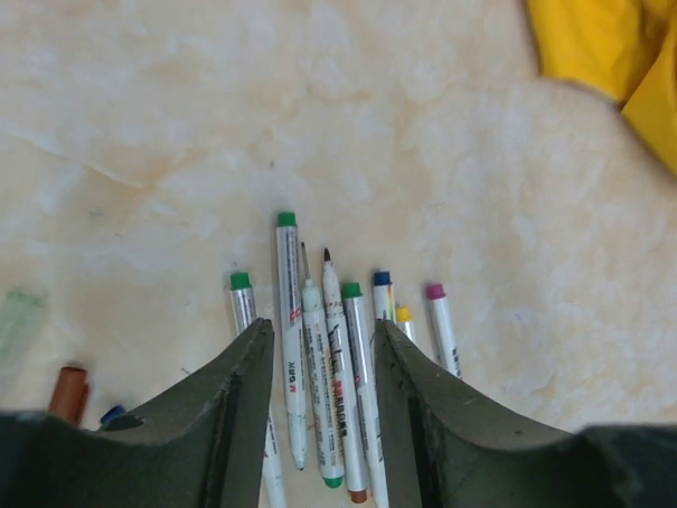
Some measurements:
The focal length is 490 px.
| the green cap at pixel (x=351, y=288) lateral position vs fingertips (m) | right by 0.015 |
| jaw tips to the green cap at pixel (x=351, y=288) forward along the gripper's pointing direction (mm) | 76 |
